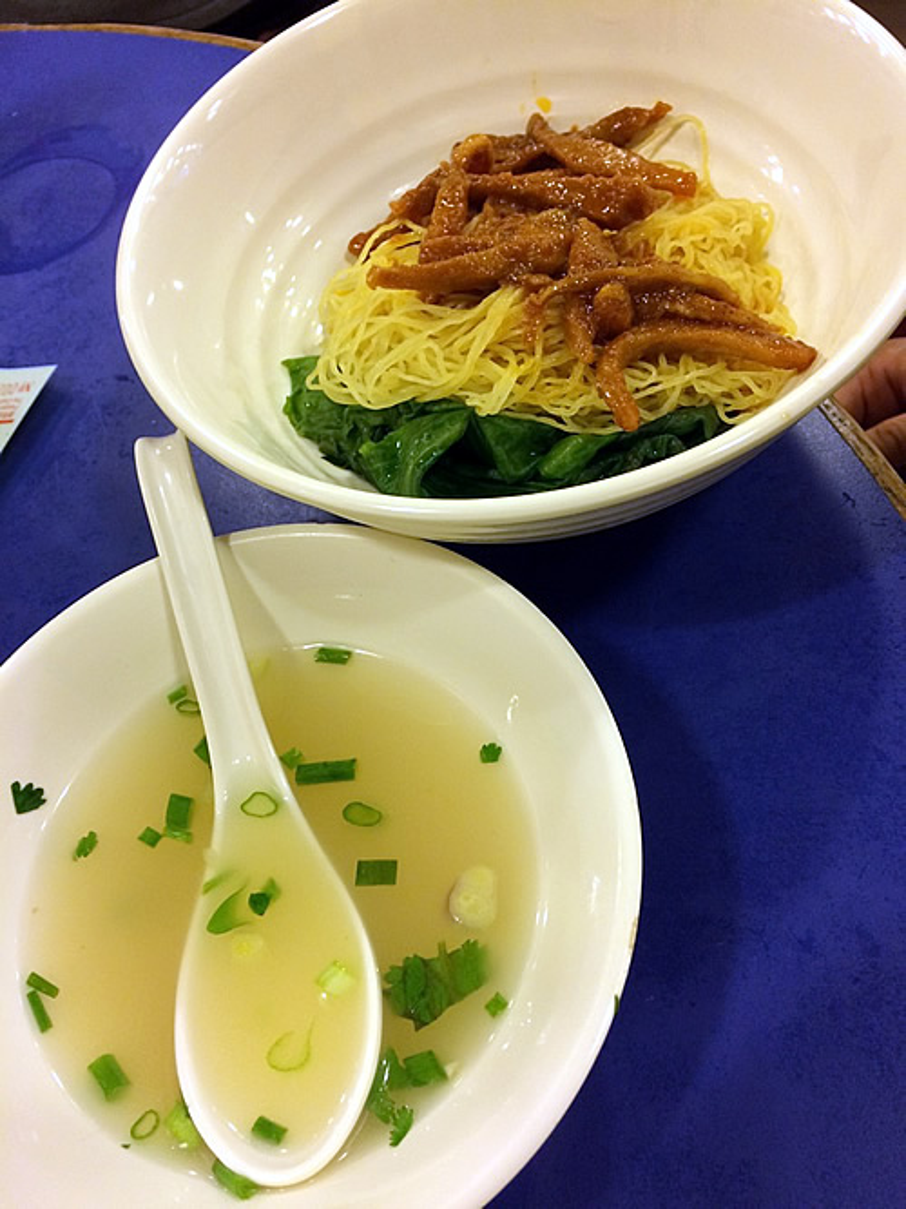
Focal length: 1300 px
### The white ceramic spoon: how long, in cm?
14.1 centimetres

